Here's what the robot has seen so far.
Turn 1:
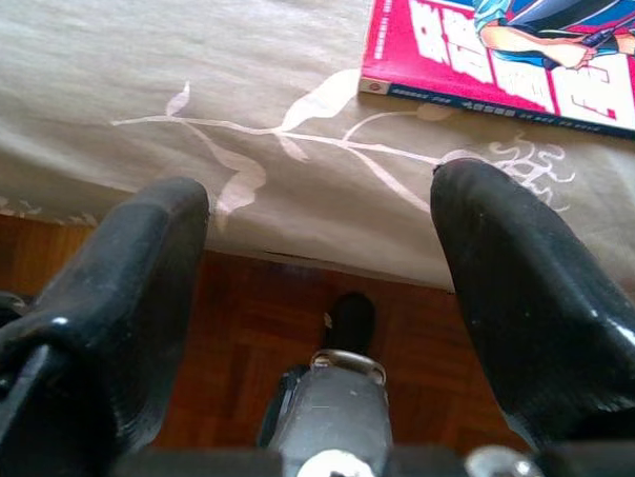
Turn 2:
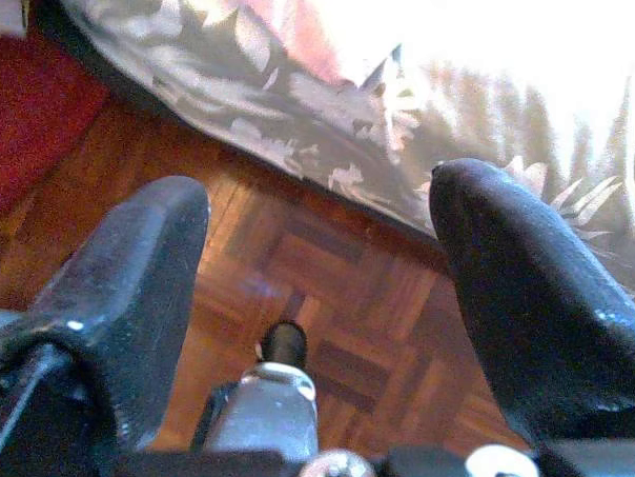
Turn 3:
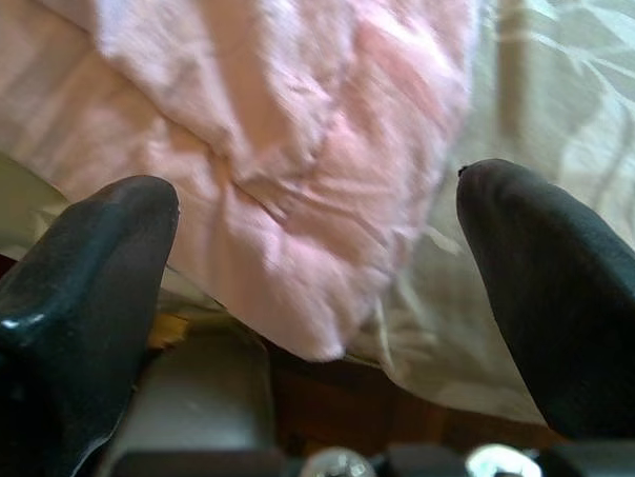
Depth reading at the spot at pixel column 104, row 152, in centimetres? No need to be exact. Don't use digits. Fifteen centimetres.
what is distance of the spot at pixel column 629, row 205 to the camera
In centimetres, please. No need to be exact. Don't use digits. Seventeen centimetres.
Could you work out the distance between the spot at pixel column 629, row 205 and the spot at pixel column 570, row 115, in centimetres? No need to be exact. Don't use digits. Four centimetres.
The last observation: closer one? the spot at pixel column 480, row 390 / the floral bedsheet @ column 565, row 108 The floral bedsheet @ column 565, row 108.
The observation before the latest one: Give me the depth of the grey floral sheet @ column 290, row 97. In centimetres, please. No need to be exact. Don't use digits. Thirty-two centimetres.
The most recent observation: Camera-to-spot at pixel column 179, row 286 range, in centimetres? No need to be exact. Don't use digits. Eighteen centimetres.
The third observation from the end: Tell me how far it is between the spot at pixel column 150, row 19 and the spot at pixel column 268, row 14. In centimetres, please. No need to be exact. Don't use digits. Seven centimetres.
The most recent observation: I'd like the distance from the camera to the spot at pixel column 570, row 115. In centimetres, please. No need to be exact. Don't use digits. Eighteen centimetres.
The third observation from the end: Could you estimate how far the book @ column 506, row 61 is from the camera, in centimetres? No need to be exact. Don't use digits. Twenty-four centimetres.
